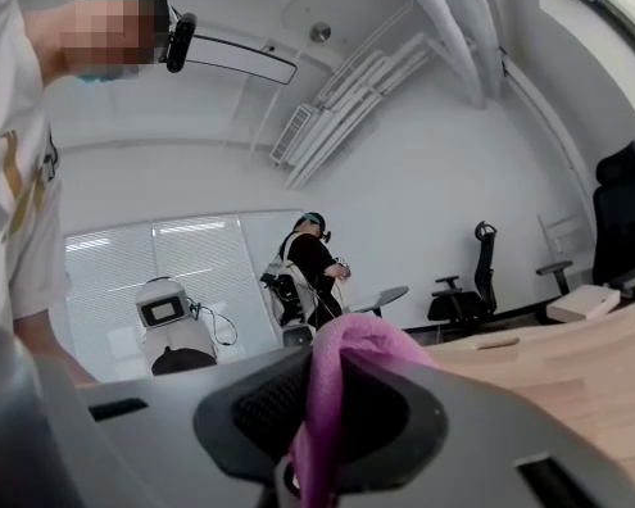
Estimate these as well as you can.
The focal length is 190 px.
Could you tell me how far apart the surface at x=476, y=284 and the surface at x=284, y=119 really are? No need to be exact.
=> 3.1 metres
Could you tell me how far apart the surface at x=267, y=178 and the surface at x=239, y=280 really are? No need to be exact.
=> 1.7 metres
Could you tell me how far apart the surface at x=450, y=366 and the surface at x=261, y=329 really are? No need to be exact.
=> 2.3 metres
Is the surface at x=261, y=329 more than 1.2 metres from where the picture was taken?
=> yep
Taking the surface at x=450, y=366 as the closer one, how much farther is the surface at x=476, y=284? No need to be exact.
=> 1.1 metres
From the camera's point of view, which is nearer: the surface at x=239, y=280 or the surface at x=267, y=178?
=> the surface at x=239, y=280
Could you estimate how far the surface at x=284, y=119 is from the camera? No need to be exact.
=> 2.5 metres
How far back from the lens is the surface at x=195, y=241? No need to be exact.
=> 2.2 metres
